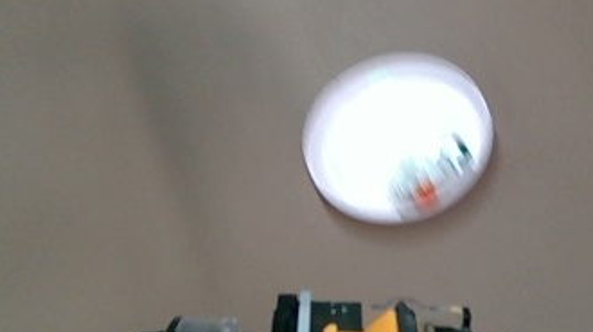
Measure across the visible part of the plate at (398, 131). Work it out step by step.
True size ≈ 18.7 cm
Edge pixels: (307, 168), (488, 108)
Apparent size = √((488 − 307)² + (168 − 108)²) = 191 px
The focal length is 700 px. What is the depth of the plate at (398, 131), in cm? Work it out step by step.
Depth = focal length × true size ÷ apparent size = 700 × 18.7 ÷ 191 = 68.5 cm
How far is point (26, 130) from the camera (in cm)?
84.0
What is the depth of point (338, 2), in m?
0.843
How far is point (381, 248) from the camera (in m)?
0.636
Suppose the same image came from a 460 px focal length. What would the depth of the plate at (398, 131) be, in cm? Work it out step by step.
Depth = focal length × true size ÷ apparent size = 460 × 18.7 ÷ 191 = 45.0 cm
